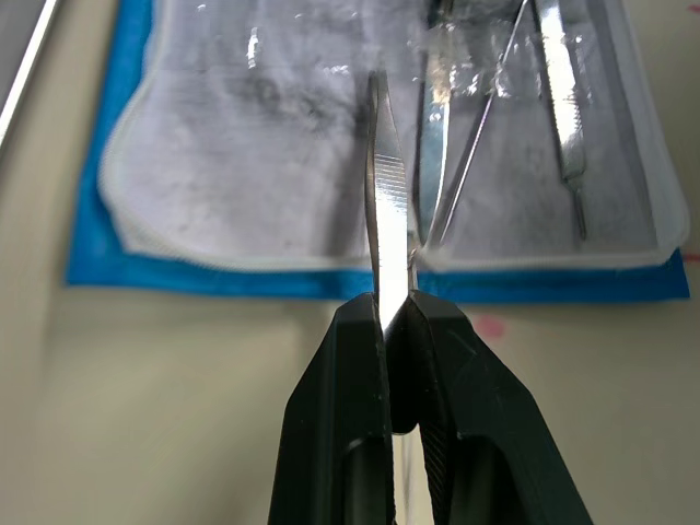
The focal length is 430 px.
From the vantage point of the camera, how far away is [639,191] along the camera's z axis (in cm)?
13.3

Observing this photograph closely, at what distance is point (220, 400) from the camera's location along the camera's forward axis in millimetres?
107

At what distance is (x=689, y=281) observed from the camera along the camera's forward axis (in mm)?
131

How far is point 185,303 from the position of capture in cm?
11.3

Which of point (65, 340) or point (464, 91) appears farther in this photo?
point (464, 91)

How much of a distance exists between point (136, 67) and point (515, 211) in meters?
0.124

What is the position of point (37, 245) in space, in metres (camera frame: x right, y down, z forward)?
(-0.086, -0.004, 0.116)

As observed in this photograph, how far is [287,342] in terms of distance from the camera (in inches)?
4.42

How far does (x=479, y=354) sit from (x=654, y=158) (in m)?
0.118

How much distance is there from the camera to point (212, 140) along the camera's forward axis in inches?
4.86

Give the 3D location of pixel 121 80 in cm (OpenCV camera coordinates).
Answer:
(-7.0, -5.5, 13.0)

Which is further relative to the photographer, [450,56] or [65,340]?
[450,56]

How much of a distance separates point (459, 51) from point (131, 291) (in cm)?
12.5

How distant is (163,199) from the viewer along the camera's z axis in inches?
4.62

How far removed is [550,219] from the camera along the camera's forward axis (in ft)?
0.413

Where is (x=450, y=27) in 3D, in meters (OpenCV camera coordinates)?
(0.033, -0.078, 0.143)

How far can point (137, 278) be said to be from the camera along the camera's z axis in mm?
111

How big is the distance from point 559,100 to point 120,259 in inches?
5.62

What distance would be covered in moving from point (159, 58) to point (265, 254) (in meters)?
0.072

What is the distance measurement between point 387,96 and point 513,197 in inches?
1.86
